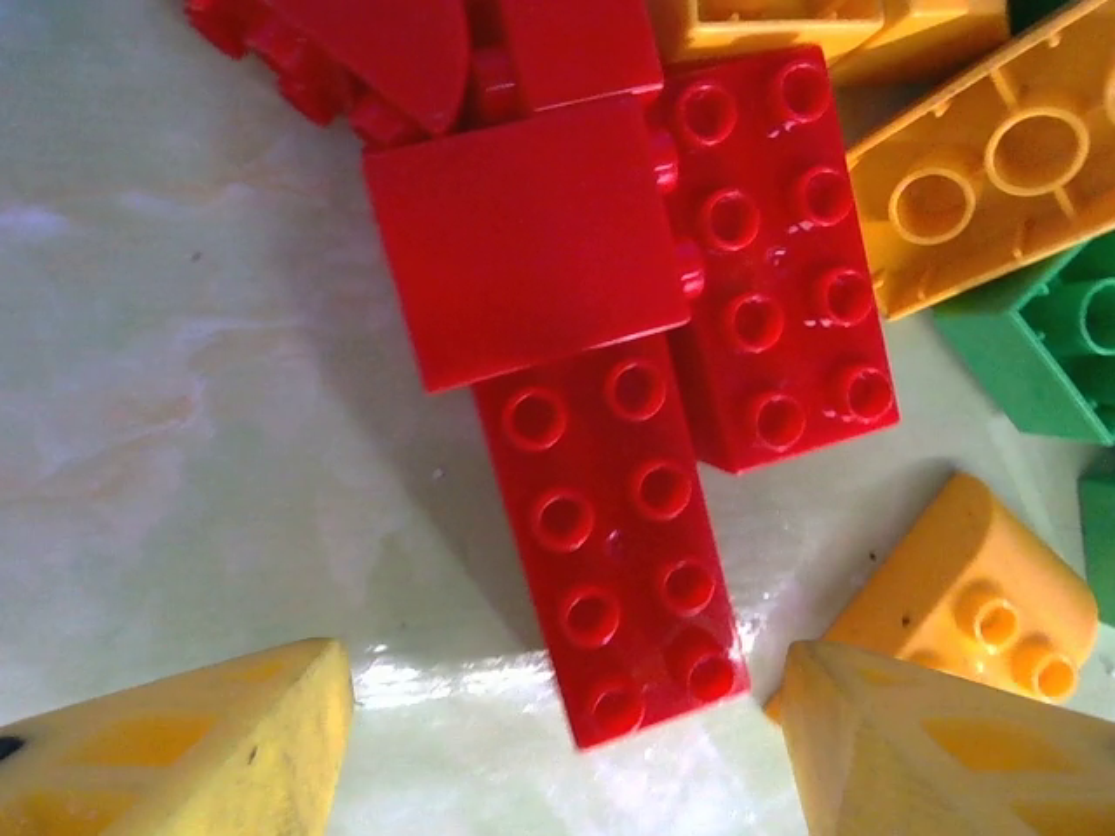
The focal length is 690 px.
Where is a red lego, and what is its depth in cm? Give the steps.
Pixel: (528, 239)
Opposite edges: (395, 274), (664, 209)
Size in pixels = sqrt((664 - 395)**2 + (274 - 209)**2) = 277 px
Real size ~ 3.7 cm
Distance from the camera = focal length * real size / size in pixels = 690 * 3.7 / 277 = 9.2 cm
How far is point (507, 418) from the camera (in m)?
0.101
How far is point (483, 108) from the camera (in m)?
0.092
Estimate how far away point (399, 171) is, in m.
0.088
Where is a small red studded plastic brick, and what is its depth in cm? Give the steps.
Pixel: (594, 462)
Opposite edges: (525, 566), (707, 517)
Size in pixels = sqrt((707 - 525)**2 + (566 - 517)**2) = 188 px
Real size ~ 3.0 cm
Distance from the camera = focal length * real size / size in pixels = 690 * 3.0 / 188 = 11.0 cm
